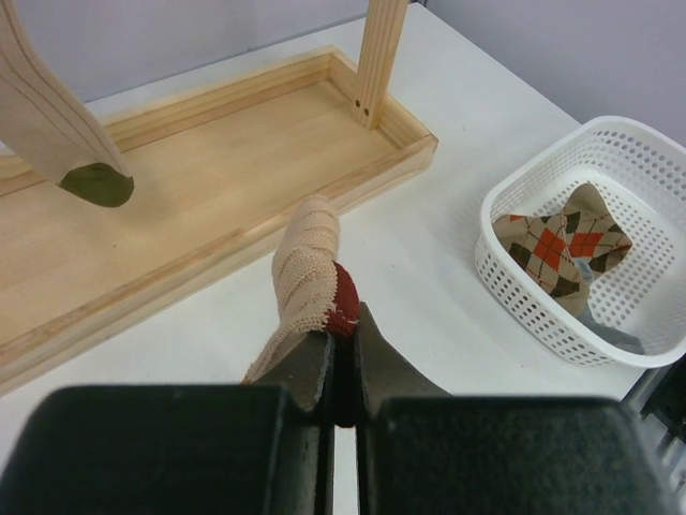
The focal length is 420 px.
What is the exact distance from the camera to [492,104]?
68.9 cm

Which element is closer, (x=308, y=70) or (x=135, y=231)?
(x=135, y=231)

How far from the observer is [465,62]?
74.2cm

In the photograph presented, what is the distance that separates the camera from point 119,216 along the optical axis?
0.474m

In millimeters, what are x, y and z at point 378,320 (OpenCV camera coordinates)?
(32, 66, 456)

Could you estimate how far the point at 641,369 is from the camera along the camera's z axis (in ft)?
1.540

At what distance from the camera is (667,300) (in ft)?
1.669

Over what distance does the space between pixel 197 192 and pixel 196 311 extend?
0.509 ft

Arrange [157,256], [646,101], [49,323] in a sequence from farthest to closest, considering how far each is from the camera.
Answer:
[646,101], [157,256], [49,323]

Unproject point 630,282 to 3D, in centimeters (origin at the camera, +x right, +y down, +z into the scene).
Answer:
(35.6, 3.0, 52.6)

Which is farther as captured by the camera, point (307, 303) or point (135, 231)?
point (135, 231)

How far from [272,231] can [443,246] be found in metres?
0.211

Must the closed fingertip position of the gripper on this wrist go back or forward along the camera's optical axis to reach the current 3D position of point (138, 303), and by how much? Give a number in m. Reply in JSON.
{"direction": "forward", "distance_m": 0.245}

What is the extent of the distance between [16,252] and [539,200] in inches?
24.81

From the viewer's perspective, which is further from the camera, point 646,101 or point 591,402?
point 646,101

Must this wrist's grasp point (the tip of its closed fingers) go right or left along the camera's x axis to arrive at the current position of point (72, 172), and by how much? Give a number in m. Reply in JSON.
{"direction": "left", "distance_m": 0.214}

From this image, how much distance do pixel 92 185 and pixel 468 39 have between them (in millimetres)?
777

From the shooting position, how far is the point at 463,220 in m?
0.547

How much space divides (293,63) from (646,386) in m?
0.599

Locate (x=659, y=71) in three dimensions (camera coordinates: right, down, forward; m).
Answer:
(0.471, -0.284, 0.629)

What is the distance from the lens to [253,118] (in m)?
0.586

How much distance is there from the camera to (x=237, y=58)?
0.665 meters

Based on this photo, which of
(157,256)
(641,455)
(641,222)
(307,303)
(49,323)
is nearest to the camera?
(641,455)

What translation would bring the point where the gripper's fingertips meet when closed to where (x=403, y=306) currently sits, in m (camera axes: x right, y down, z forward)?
(0.062, 0.034, 0.320)

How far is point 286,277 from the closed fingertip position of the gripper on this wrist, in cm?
2.6

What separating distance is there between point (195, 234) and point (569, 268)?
1.329 feet

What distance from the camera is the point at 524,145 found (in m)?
0.644
